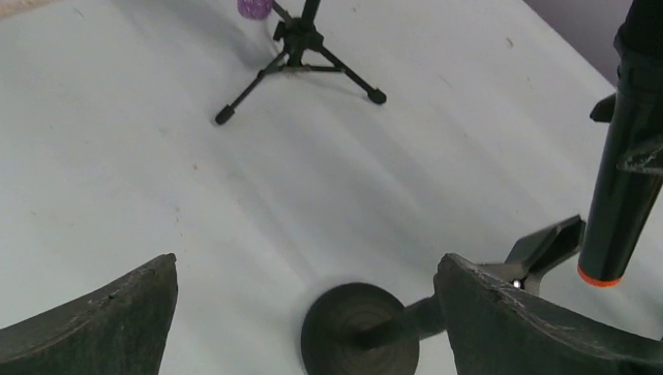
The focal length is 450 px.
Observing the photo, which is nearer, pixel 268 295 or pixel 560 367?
pixel 560 367

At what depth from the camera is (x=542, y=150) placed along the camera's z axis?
0.58 metres

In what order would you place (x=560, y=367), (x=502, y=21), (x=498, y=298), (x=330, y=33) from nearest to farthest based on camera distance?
(x=560, y=367)
(x=498, y=298)
(x=330, y=33)
(x=502, y=21)

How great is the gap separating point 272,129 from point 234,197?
92 mm

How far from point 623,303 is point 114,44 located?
63.2cm

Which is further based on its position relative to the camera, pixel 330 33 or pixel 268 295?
pixel 330 33

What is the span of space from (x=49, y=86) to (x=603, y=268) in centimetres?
51.5

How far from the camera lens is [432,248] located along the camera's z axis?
1.544ft

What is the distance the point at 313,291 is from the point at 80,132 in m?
0.27

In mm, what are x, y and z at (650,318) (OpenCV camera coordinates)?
(361, 150, 511)

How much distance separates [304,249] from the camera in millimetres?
429

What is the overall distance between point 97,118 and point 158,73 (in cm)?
8.2

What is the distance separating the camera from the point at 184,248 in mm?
396

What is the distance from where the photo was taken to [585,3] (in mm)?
706

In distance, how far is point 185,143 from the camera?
0.44m

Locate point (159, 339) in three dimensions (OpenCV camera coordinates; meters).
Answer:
(-0.051, 0.045, 0.126)

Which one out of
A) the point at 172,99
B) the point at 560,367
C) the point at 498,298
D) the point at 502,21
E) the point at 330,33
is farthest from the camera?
the point at 502,21

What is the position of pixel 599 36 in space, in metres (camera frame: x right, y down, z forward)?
(0.414, -0.234, 0.715)

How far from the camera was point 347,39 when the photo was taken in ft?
1.87

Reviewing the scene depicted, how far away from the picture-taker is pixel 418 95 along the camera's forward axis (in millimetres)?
562

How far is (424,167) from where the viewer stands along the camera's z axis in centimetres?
51.5
